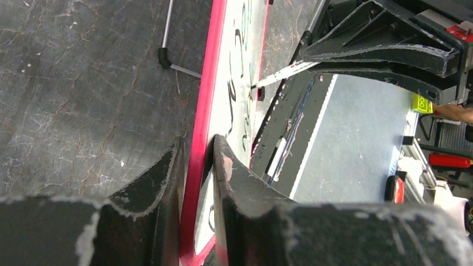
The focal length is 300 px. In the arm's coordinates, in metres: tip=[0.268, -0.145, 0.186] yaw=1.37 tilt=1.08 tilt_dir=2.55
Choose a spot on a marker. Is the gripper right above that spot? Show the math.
Marker: at (299, 66)
Going straight down, the gripper lands at: (93, 135)
Offset right in the picture ≈ 0.168 m
Offset up in the picture ≈ 0.068 m
Picture right, in the arm's axes = (cos(yaw), sin(yaw)) = (cos(1.37), sin(1.37)) = (0.199, 0.980)
Picture up, in the arm's axes = (-sin(yaw), cos(yaw)) = (-0.980, 0.199)
Move = offset right × picture right + offset up × picture up = 0.168 × (0.199, 0.980) + 0.068 × (-0.980, 0.199) = (-0.033, 0.178) m
New position = tip + move = (0.268, -0.145) + (-0.033, 0.178) = (0.235, 0.033) m
Distance to move = √((-0.033)² + 0.178²) = 0.181 m
Lined up (within 0.02 m)? 0.181 ≥ 0.02, so no
